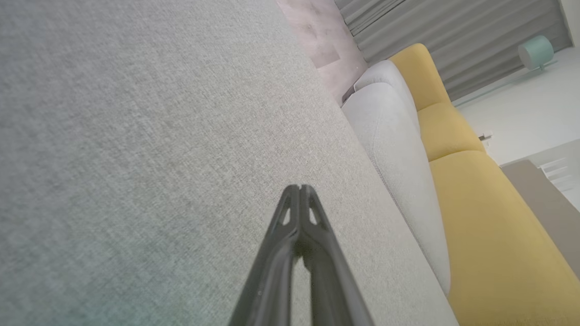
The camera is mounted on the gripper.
Q1. Depth-wise, the point at (477,146) or the point at (320,39): which comes first?
A1. the point at (477,146)

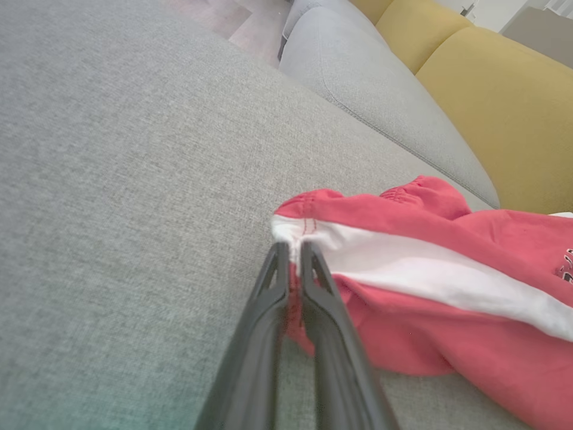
Q2. Depth-wise, the point at (320,204) or the point at (240,230): which comes first?
A2. the point at (320,204)

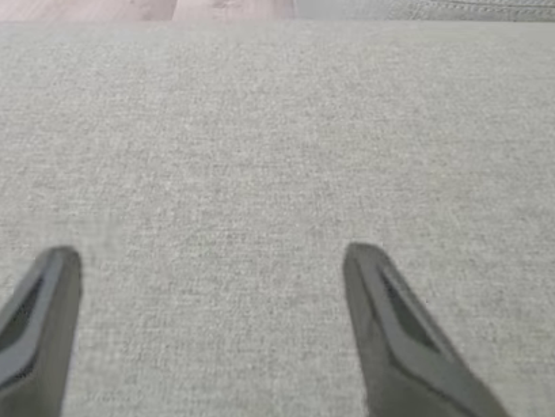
Q3. Depth-wise, the point at (3,370) or the point at (263,200): which comes first?
A3. the point at (3,370)

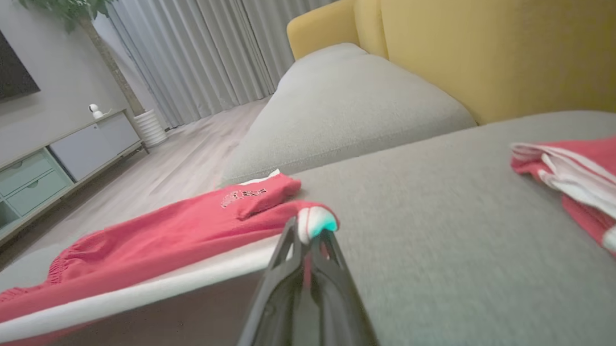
Q4. Depth-wise, the point at (564,325) or the point at (487,89): which comes first?
A4. the point at (564,325)

